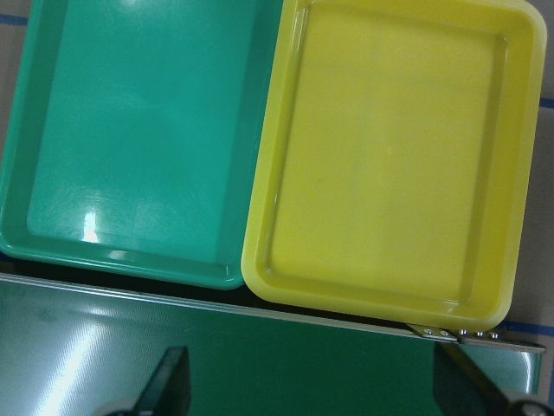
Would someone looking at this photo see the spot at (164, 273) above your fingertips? Yes.
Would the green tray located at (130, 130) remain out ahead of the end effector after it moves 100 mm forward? Yes
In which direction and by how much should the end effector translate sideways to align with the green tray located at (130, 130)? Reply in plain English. Best guess: 162 mm to the left.
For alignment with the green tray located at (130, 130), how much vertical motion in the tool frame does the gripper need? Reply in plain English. I'd say 108 mm up.
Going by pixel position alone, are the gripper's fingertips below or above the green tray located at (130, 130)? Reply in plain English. The gripper's fingertips appear below the green tray located at (130, 130) in the camera image.
